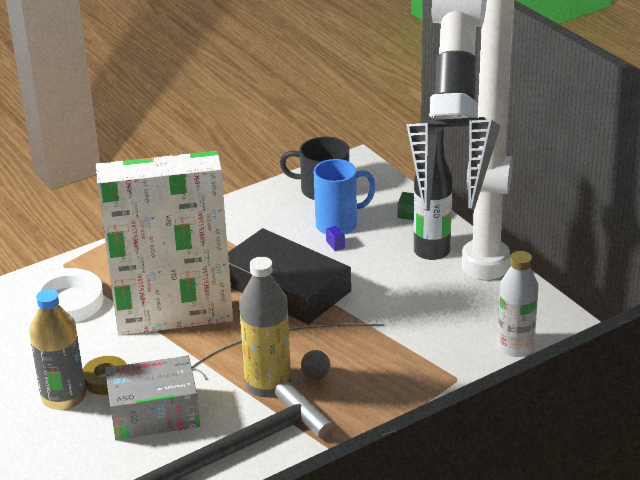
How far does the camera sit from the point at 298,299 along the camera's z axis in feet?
7.368

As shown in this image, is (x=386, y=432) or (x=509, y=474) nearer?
(x=386, y=432)

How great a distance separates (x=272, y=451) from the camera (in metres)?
2.032

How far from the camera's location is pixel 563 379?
6.168ft

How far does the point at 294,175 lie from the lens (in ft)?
8.429

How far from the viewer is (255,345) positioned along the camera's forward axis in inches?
81.63

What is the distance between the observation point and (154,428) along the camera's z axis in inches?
81.14

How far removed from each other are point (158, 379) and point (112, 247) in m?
0.219

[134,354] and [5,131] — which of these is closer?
[134,354]

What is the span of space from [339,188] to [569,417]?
2.098 feet

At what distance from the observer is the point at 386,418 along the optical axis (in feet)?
6.827

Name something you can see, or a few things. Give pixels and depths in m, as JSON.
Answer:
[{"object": "box", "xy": [294, 273], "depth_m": 2.288}]

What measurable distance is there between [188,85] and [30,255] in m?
0.936

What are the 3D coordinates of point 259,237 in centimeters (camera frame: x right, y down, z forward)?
(-9.7, -0.4, 237.1)

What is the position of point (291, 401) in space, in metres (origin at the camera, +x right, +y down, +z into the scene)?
(-0.040, 0.227, 2.083)

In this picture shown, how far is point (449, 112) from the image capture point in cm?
183.0

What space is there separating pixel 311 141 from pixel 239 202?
0.163 meters

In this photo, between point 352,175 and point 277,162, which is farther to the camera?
point 277,162
